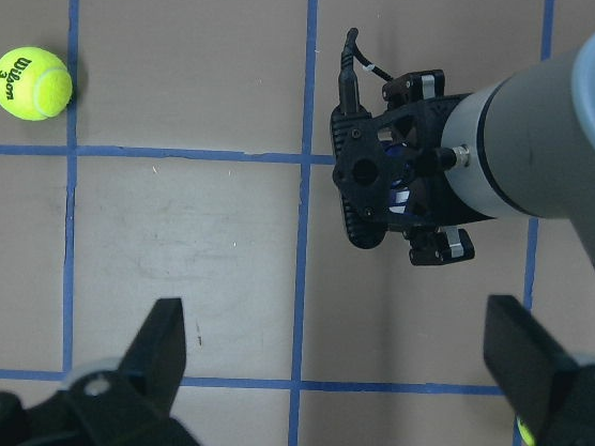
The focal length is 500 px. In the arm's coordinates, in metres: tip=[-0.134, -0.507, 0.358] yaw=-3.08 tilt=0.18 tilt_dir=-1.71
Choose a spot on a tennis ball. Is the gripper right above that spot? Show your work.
Tennis ball: pixel (30, 79)
Spot straight below the gripper: (304, 215)
Offset right in the picture: about -0.246 m
Offset up in the picture: about 0.130 m
Picture right, in the arm's axes = (cos(yaw), sin(yaw)) = (cos(-3.08), sin(-3.08)) = (-0.998, -0.062)
Picture up, in the arm's axes = (-sin(yaw), cos(yaw)) = (0.062, -0.998)
Move = offset right * picture right + offset up * picture up = -0.246 * (-0.998, -0.062) + 0.130 * (0.062, -0.998) = (0.254, -0.114) m
Goal = tip + move = (-0.134, -0.507) + (0.254, -0.114) = (0.120, -0.621) m
Length of the move = sqrt(0.254^2 + (-0.114)^2) = 0.278 m
Lined up (within 0.02 m)? 0.278 >= 0.02, so no
